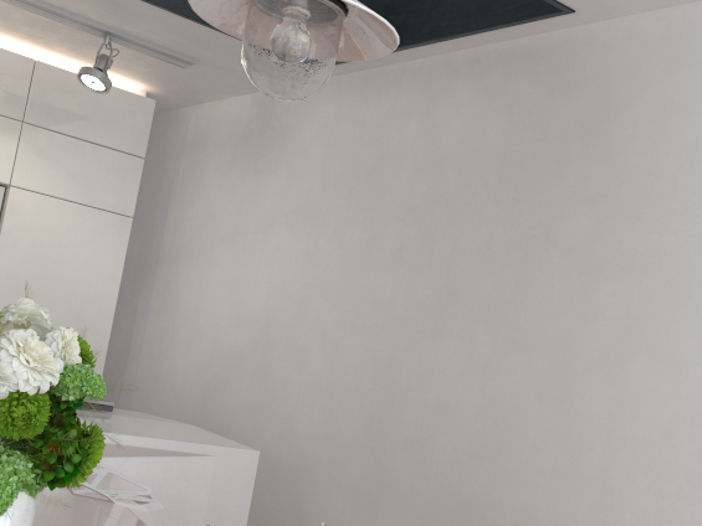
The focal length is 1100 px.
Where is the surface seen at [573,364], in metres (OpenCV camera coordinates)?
(0.71, 0.32, 3.48)

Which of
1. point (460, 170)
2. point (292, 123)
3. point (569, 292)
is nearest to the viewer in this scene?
point (569, 292)

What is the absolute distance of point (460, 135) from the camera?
418 centimetres

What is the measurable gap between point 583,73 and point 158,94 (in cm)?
285

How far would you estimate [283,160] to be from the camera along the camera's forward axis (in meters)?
5.16

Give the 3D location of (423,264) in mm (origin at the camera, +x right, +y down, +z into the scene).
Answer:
(275, 7, 4190)

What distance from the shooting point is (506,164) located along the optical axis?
12.9ft

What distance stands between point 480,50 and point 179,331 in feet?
7.45

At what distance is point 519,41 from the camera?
13.2 ft

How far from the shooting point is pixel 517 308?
374 cm

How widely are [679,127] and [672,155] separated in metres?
0.09

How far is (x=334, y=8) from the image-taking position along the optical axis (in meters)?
1.92

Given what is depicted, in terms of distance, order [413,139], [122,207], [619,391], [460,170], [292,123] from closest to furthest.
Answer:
1. [619,391]
2. [460,170]
3. [413,139]
4. [292,123]
5. [122,207]

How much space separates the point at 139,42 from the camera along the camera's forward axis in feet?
16.3

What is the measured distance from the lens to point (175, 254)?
19.1ft

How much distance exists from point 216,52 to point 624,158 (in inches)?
84.3

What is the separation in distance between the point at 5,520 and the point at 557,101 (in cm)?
268

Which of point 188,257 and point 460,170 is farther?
point 188,257

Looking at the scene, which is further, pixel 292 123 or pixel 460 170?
pixel 292 123

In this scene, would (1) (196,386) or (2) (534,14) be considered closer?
(2) (534,14)

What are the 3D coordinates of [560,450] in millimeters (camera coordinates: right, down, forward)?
(667, 598, 3442)

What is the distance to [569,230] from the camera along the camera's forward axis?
3.62 meters

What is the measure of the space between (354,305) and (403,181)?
54cm
